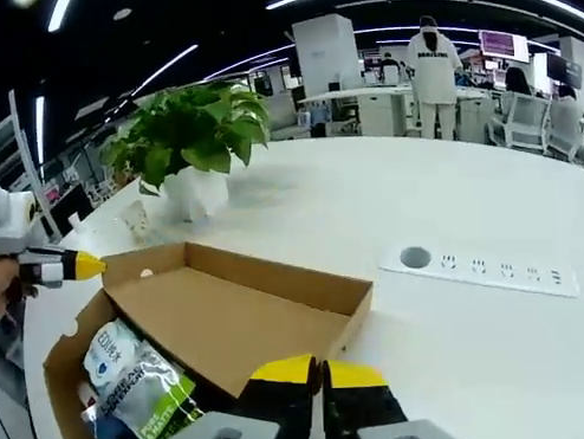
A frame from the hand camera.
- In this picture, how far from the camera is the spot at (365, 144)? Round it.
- From the viewpoint of this photo, the spot at (365, 144) is 73 centimeters away.
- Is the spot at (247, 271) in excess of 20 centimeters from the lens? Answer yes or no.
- Yes.
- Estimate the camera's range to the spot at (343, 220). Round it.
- From the viewpoint of this photo, the spot at (343, 220) is 40 centimeters away.
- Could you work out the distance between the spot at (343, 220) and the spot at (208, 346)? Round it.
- The spot at (343, 220) and the spot at (208, 346) sit about 29 centimeters from each other.
